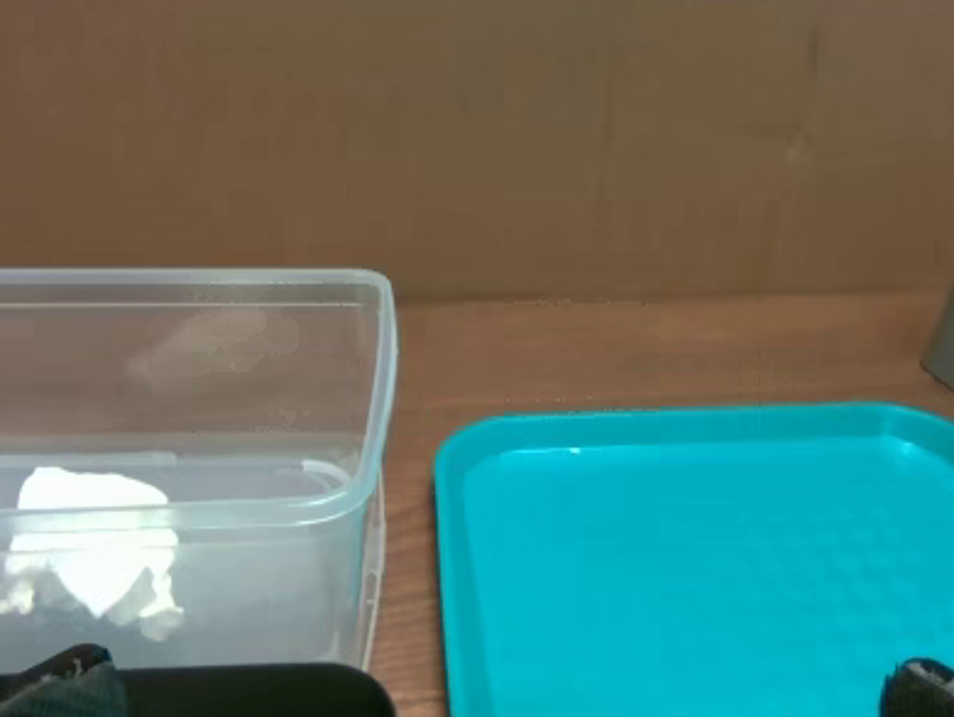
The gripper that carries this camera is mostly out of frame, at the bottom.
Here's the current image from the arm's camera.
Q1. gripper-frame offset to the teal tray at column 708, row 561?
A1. 9.2 cm right, then 15.0 cm down, then 22.5 cm forward

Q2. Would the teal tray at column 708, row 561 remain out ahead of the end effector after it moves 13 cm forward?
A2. Yes

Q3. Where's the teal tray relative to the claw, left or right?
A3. Right

